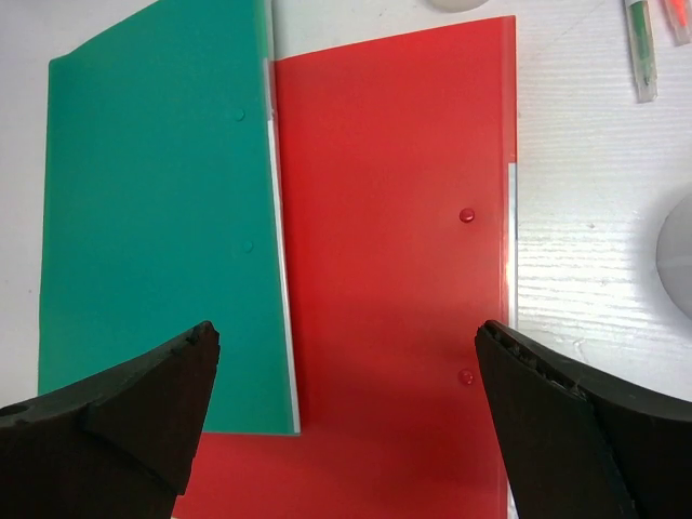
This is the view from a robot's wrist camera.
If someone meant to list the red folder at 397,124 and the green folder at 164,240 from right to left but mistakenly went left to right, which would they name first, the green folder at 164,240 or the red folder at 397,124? the green folder
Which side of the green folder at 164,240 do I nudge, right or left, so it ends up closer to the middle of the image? left
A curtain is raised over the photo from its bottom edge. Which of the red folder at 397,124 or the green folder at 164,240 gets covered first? the green folder
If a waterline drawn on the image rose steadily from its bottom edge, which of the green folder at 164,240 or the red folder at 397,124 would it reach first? the green folder
